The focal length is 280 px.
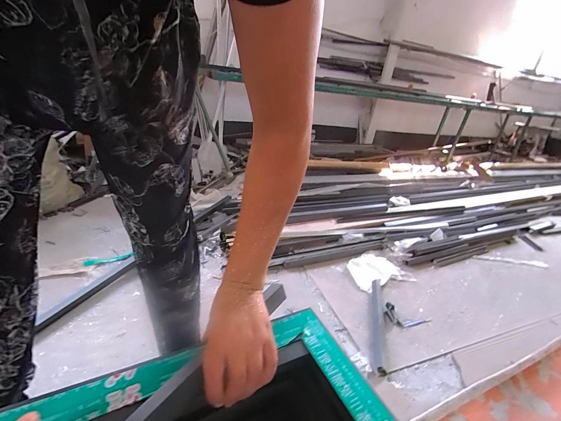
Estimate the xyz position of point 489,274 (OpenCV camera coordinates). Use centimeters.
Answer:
(100.2, 30.9, 134.6)

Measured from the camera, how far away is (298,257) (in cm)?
121.2

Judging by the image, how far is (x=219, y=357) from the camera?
32.2 cm

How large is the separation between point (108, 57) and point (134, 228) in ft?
0.897

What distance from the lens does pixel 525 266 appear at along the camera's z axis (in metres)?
1.441

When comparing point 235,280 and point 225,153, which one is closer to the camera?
point 235,280

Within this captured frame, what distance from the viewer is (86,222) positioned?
135.9 cm

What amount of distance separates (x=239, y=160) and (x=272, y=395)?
1.880 meters

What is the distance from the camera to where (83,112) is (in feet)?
1.396

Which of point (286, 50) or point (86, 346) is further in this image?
point (86, 346)

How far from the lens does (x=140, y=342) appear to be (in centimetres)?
79.1

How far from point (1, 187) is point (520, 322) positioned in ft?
5.004

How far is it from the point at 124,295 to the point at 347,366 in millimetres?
840

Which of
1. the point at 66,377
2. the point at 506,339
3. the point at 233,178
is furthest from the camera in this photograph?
the point at 233,178

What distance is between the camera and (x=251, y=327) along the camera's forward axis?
34.3cm

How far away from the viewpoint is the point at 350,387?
1.133 feet

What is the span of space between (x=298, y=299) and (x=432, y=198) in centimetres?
180.2

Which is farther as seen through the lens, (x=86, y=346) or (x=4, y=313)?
(x=86, y=346)

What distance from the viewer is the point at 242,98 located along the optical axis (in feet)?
8.103

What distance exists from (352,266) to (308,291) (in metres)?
0.279

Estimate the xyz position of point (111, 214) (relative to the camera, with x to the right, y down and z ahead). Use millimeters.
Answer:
(-875, 20, 1449)

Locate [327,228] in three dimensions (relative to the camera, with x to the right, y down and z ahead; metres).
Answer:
(0.244, 0.092, 1.453)

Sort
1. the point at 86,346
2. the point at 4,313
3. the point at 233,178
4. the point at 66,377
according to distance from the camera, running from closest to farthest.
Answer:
the point at 4,313, the point at 66,377, the point at 86,346, the point at 233,178
